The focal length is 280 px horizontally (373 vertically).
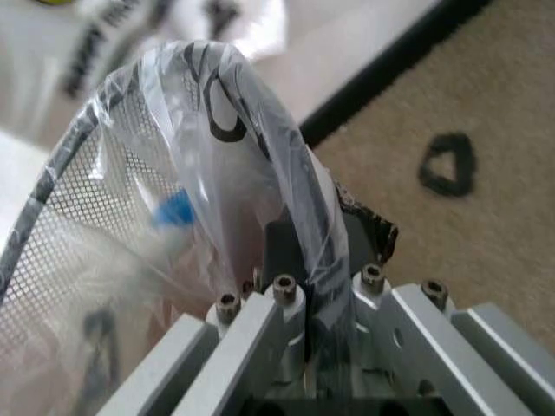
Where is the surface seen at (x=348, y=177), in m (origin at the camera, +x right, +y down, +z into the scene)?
(0.110, -0.037, 0.428)

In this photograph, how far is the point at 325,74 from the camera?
15.40 inches

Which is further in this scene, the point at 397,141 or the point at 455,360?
the point at 397,141

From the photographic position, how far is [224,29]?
0.28 meters

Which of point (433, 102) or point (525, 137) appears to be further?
point (433, 102)

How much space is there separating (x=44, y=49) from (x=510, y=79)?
1.716ft

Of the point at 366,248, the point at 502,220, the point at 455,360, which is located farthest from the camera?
the point at 502,220

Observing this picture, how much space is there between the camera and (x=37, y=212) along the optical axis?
0.18 metres

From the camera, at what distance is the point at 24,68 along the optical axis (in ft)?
0.93

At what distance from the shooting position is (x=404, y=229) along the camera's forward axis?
0.36 metres

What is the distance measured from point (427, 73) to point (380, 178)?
0.415 ft

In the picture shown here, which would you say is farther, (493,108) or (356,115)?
(356,115)

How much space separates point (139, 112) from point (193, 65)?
0.167ft

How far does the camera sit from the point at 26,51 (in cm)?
28.2

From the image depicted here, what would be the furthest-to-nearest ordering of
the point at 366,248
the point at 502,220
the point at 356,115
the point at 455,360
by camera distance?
the point at 356,115 → the point at 502,220 → the point at 366,248 → the point at 455,360

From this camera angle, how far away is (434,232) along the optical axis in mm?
341

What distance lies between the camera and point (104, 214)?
18.8 cm

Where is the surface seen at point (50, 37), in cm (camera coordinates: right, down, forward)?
(-23.7, -13.6, 29.2)

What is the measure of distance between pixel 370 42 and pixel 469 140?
6.07 inches

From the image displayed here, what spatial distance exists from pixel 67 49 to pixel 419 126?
0.43 meters

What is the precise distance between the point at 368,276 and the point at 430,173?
1.054 ft

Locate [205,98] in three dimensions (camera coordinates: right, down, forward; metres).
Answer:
(-0.032, -0.039, 0.131)

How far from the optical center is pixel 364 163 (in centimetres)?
41.7
